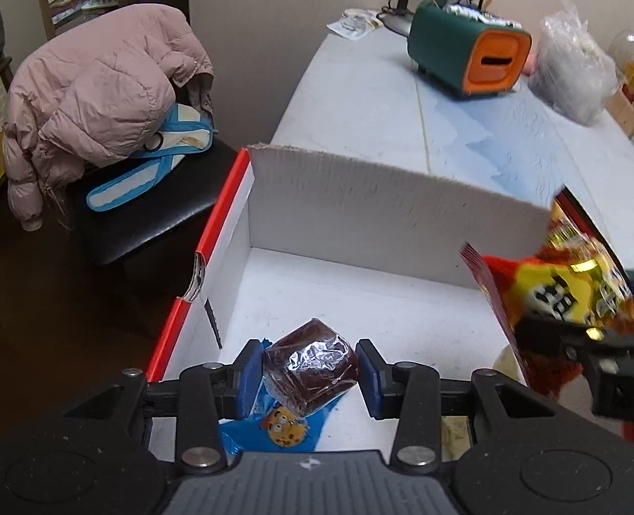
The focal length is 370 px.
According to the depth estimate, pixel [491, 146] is 0.478m from the camera.
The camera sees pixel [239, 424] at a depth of 0.202m.
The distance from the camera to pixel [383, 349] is 0.279m.
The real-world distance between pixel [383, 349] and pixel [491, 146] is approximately 0.369m.
